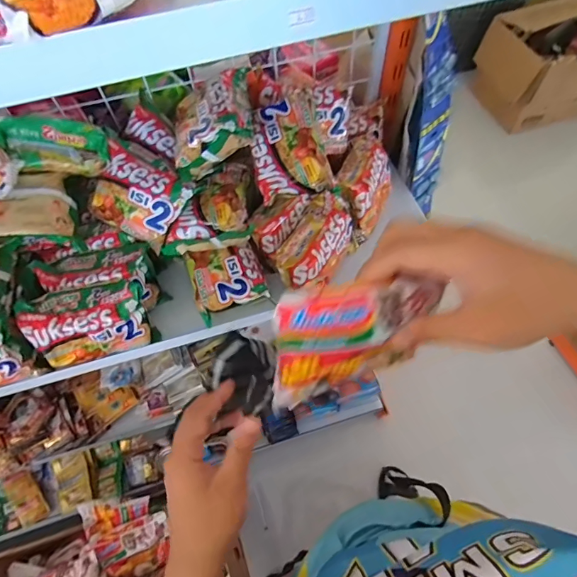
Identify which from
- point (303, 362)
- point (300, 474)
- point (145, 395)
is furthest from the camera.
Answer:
point (300, 474)

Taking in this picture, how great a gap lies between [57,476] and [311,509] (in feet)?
5.403

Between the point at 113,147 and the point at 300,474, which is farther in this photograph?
the point at 300,474

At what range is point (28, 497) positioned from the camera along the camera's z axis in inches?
45.01

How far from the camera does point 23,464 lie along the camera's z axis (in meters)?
0.833

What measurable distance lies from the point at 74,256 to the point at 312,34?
0.431 metres

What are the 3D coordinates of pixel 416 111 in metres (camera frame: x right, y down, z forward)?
(0.194, -0.267, 0.605)

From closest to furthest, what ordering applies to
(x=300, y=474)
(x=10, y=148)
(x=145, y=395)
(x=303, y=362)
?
(x=303, y=362) → (x=10, y=148) → (x=145, y=395) → (x=300, y=474)

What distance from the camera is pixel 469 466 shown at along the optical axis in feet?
5.121

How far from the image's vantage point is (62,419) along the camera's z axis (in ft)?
2.842

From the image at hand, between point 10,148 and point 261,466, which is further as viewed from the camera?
point 261,466

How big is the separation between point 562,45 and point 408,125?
6.435 feet

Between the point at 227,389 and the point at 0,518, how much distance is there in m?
1.223

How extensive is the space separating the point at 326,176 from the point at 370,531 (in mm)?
426

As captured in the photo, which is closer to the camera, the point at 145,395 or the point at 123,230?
the point at 123,230

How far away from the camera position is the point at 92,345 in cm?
52.1

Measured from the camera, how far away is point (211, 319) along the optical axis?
1.833 ft

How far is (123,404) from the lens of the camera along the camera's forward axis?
2.854 feet

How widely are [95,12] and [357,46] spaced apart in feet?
2.075

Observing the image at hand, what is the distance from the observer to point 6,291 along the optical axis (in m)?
0.496

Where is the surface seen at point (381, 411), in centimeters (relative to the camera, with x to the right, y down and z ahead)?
(29.9, 39.4, 128.2)

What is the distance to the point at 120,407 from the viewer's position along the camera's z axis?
86.6cm

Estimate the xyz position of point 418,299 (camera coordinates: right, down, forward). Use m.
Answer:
(0.086, 0.007, 0.266)
